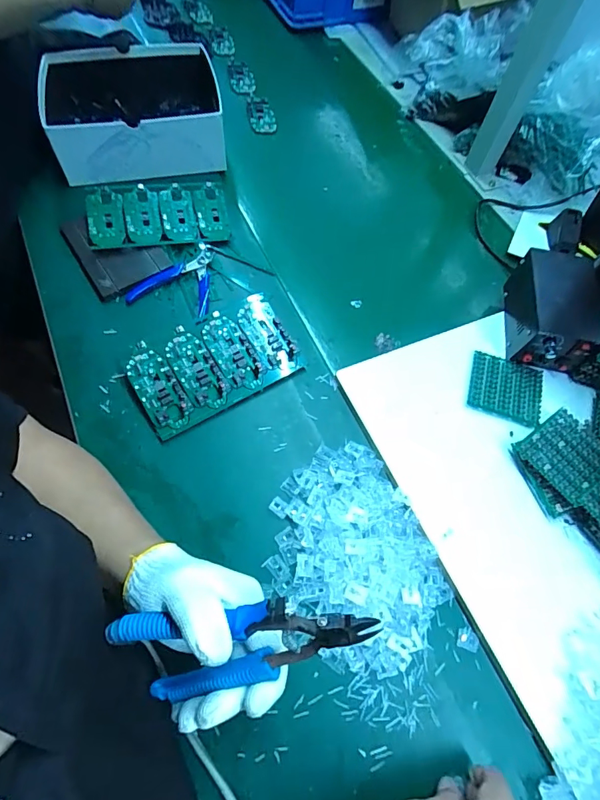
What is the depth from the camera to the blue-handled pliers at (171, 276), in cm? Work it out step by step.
Edge pixels: (125, 295), (209, 295)
Real span parallel to the image plane ≈ 10.7 cm
Apparent span = 209 − 125 = 84 px
Focal length ≈ 440 px
Depth = focal length × real span / apparent span = 440 × 10.7 / 84 = 56.0 cm
